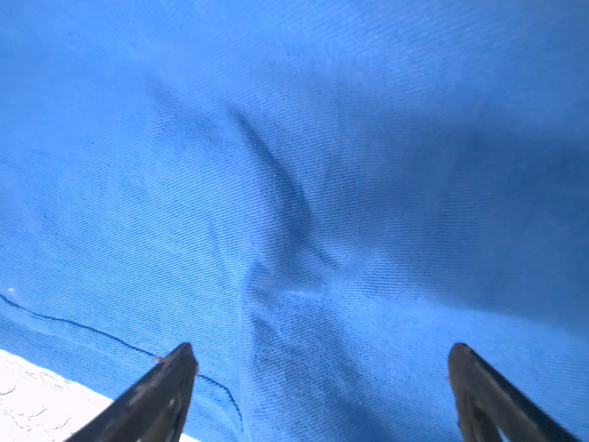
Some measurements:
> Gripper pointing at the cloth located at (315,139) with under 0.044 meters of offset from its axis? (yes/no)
no
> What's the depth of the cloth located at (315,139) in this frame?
0.119 meters
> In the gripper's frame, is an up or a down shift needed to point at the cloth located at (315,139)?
up
